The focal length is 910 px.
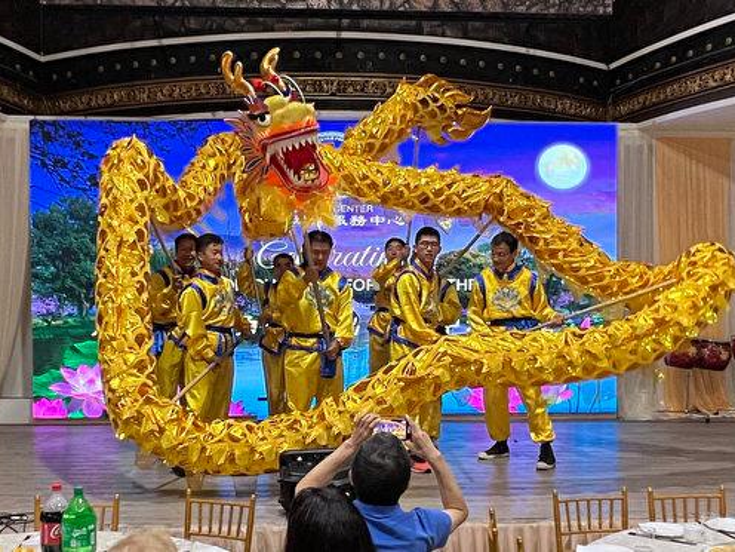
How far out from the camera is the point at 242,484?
5.44 meters

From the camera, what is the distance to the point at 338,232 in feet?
25.6

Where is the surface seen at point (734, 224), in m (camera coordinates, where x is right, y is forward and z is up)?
(3.33, 8.28, 0.46)

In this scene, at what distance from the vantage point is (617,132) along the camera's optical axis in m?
8.06

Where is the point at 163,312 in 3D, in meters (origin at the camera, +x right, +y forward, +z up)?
(-1.33, 5.92, -0.24)

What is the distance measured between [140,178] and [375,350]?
2.31m

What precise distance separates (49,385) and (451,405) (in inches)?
135

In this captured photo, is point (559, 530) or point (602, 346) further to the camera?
point (602, 346)

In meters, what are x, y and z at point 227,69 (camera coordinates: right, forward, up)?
(-0.72, 4.69, 1.07)

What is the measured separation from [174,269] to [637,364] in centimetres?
288

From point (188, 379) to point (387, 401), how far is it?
138 cm

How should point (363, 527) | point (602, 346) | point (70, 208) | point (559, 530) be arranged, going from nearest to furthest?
point (363, 527) < point (559, 530) < point (602, 346) < point (70, 208)

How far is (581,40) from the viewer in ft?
28.6

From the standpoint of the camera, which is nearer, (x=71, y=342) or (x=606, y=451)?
(x=606, y=451)

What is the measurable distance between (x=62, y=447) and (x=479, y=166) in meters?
4.12

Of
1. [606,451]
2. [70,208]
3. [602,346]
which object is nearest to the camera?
[602,346]

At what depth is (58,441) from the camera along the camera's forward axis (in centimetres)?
693

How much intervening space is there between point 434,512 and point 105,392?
9.48 ft

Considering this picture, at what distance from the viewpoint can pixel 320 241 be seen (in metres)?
5.88

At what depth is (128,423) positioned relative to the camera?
4.54 meters

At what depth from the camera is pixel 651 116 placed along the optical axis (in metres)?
8.14

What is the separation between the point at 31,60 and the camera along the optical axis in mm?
8300

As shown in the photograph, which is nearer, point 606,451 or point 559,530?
point 559,530
